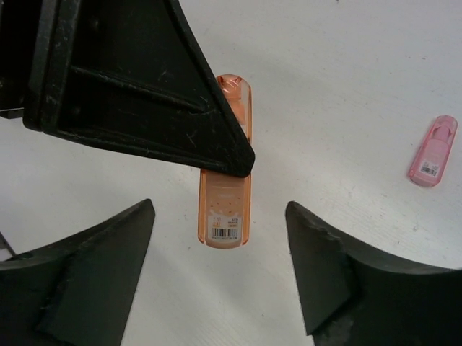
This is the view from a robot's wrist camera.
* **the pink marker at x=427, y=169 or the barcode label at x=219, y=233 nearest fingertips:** the barcode label
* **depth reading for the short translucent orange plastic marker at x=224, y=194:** 136 millimeters
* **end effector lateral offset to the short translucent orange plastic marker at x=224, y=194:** right 3 millimeters
